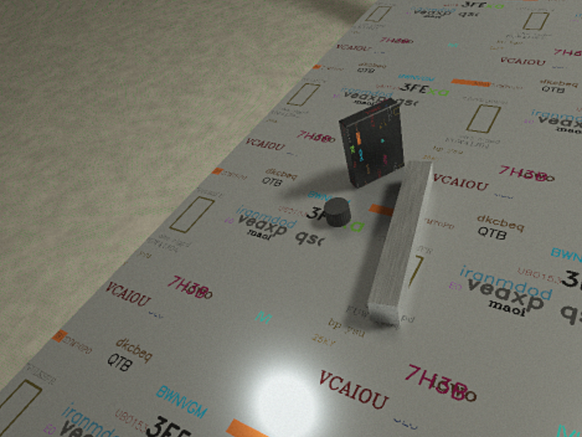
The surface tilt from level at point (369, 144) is 90 degrees.
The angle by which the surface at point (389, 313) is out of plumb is 0 degrees.
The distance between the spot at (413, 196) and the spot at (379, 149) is 2.4 in.
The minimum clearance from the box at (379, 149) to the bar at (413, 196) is 0.7 in.
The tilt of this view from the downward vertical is 48 degrees.
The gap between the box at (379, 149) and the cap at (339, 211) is 1.1 in.
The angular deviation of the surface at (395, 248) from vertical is 90 degrees.
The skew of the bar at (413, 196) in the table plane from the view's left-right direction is 70 degrees.
